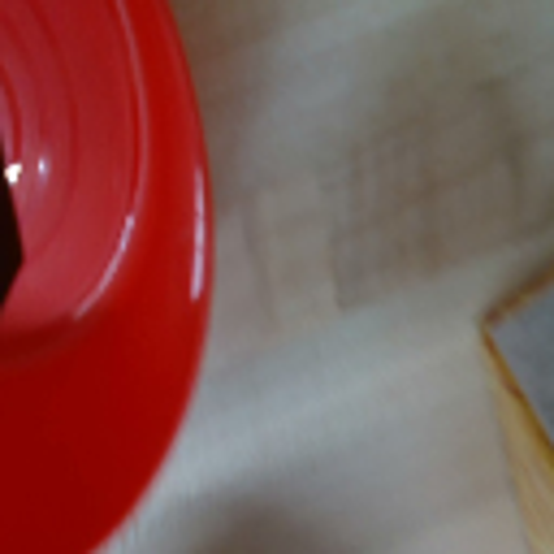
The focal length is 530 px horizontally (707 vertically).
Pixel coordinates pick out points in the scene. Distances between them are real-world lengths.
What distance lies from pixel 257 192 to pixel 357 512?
0.08 metres

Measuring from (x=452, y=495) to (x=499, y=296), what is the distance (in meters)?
0.05

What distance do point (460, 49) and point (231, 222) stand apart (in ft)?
0.21

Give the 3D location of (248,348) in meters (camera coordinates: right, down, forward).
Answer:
(-0.008, 0.015, 0.149)

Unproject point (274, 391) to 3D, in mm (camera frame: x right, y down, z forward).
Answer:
(-1, 25, 154)

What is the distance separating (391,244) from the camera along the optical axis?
0.474 ft

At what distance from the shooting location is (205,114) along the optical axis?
0.13 meters

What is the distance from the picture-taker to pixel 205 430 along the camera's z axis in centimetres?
15.3

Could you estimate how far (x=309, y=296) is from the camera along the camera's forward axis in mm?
146

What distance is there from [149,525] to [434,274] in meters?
0.10

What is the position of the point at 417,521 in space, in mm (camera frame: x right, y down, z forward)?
(44, 58, 168)

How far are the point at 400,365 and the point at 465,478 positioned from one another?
0.04m

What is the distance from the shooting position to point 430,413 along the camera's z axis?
0.16 meters

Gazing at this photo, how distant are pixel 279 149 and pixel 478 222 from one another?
0.06m

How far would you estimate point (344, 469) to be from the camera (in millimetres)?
159

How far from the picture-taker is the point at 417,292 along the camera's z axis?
150 mm

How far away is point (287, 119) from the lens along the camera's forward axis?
5.15 inches

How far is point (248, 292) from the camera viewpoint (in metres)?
0.14
